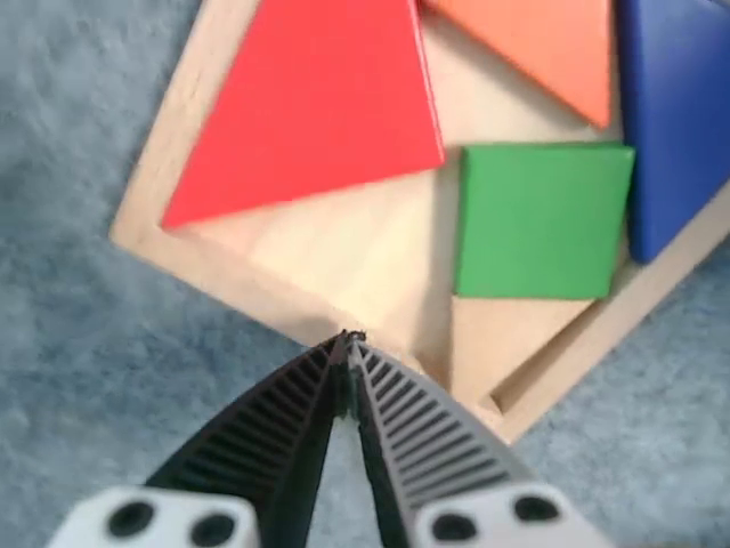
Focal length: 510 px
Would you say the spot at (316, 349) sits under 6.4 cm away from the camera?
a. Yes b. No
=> b
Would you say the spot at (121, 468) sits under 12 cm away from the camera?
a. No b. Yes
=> a
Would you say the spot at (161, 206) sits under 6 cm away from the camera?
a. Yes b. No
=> b
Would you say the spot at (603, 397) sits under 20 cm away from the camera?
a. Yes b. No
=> a
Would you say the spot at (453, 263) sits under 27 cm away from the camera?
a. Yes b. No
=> a
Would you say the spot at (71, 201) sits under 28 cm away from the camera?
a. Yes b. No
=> a
